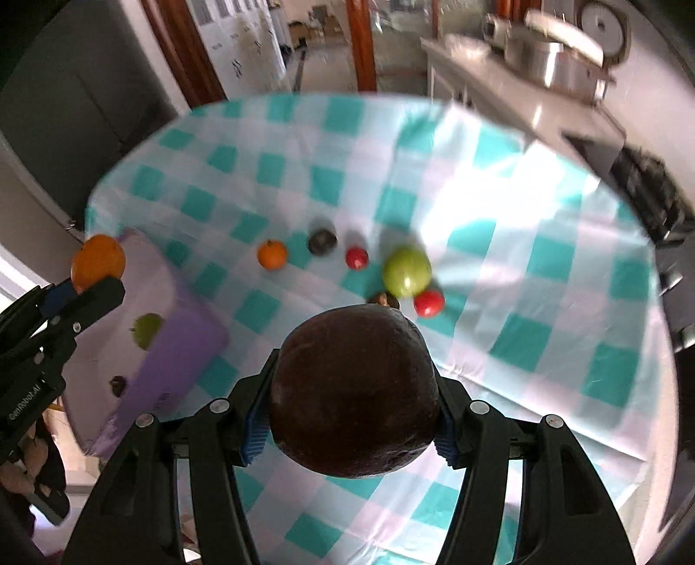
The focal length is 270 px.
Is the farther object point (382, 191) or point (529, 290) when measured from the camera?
point (382, 191)

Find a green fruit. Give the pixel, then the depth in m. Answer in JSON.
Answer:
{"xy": [407, 271], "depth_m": 0.304}

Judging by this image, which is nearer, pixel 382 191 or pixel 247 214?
pixel 382 191

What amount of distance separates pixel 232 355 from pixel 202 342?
0.052 m

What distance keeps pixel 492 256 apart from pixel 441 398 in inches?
10.67

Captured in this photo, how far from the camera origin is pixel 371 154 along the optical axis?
1.103 ft

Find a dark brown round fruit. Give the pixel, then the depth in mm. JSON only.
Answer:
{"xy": [354, 393], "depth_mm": 70}

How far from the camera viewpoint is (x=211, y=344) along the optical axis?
31.0cm

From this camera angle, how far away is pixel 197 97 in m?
0.810

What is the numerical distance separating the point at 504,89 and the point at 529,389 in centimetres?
65.0

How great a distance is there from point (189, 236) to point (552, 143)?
683 millimetres

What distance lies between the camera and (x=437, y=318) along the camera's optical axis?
31.4cm

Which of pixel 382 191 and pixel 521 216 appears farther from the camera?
pixel 382 191

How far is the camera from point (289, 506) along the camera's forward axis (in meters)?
0.239

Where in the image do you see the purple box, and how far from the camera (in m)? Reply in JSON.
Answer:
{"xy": [173, 347], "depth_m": 0.252}

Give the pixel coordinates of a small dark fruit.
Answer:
[118, 384]

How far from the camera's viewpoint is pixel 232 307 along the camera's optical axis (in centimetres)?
36.5

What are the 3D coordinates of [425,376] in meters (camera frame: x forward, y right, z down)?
(0.078, 0.024, 0.027)

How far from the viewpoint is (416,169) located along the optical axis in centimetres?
31.7

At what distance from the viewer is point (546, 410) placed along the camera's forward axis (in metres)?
0.181

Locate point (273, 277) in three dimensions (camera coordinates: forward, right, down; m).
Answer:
(0.378, -0.110, -0.017)
